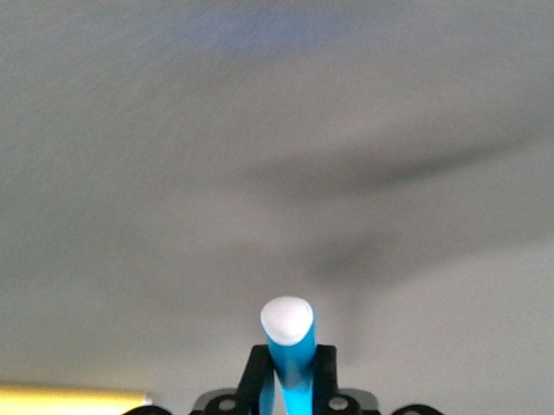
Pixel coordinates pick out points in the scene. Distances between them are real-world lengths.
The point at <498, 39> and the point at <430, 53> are 1.7 centimetres apart.
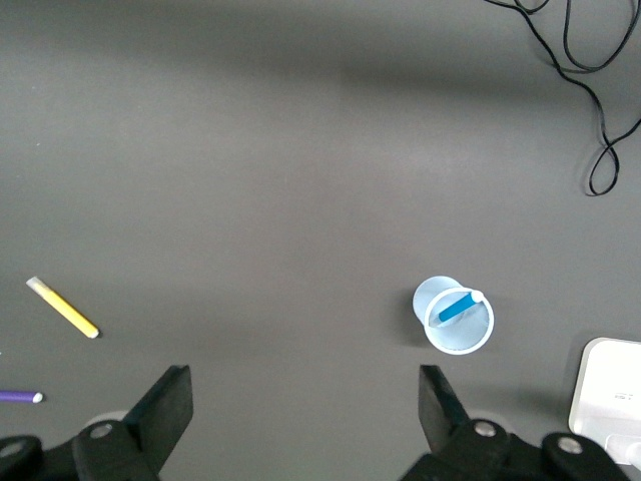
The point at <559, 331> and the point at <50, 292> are 79.8 centimetres apart.
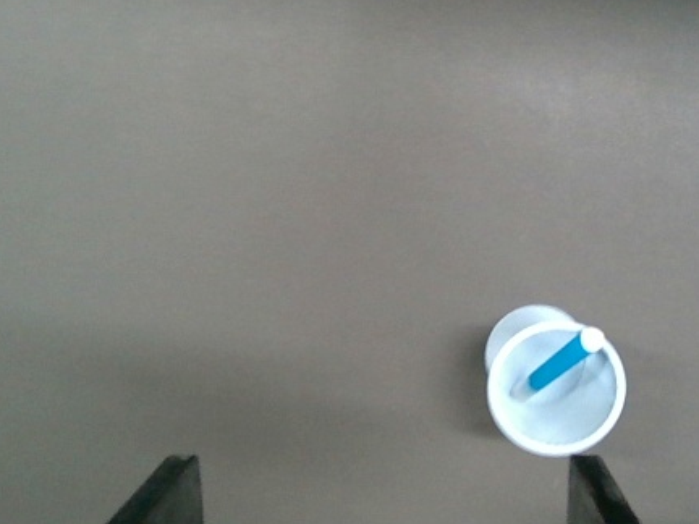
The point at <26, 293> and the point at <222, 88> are 24.0 centimetres apart.
